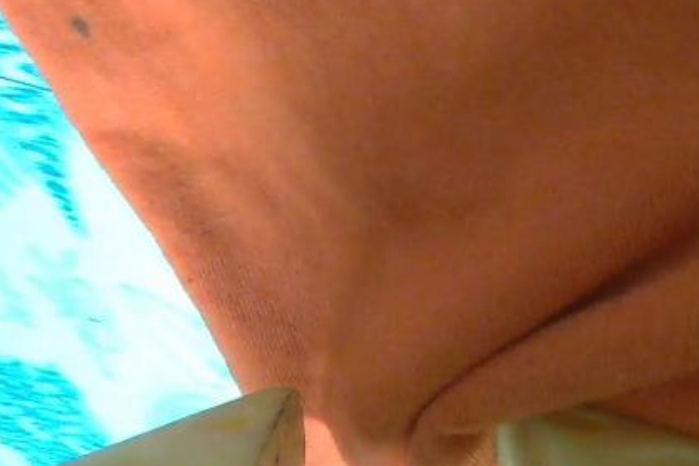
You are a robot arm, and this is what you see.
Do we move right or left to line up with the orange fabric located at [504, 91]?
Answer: Confirmed: right.
